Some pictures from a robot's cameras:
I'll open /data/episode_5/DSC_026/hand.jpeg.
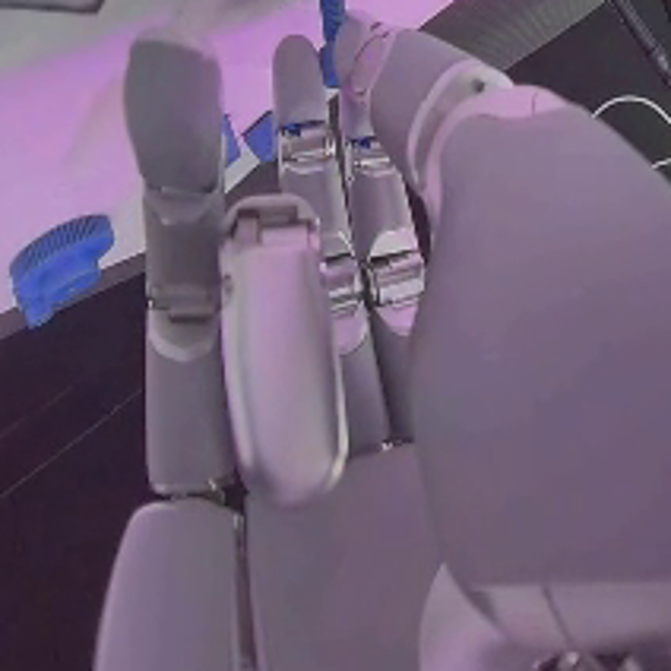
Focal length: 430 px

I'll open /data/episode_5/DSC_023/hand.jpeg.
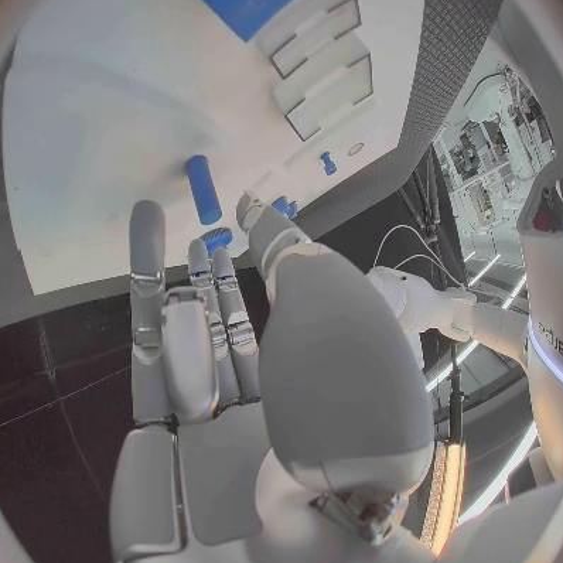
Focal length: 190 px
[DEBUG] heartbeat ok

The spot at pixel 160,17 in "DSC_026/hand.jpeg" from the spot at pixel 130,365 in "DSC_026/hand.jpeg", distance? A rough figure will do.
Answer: 85 centimeters.
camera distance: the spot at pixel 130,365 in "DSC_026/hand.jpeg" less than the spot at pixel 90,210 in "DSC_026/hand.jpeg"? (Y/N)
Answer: N.
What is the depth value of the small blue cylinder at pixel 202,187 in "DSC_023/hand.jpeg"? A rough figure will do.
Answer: 11 centimeters.
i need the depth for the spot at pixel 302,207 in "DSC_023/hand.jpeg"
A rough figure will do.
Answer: 35 centimeters.
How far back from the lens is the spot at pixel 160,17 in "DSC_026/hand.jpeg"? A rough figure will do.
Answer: 10 centimeters.
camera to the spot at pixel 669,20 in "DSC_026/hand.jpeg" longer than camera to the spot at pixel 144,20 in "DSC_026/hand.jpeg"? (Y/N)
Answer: Y.
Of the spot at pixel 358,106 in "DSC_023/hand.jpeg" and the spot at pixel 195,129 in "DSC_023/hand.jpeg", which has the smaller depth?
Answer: The spot at pixel 195,129 in "DSC_023/hand.jpeg".
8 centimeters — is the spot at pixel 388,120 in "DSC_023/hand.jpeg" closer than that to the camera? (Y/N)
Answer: N.
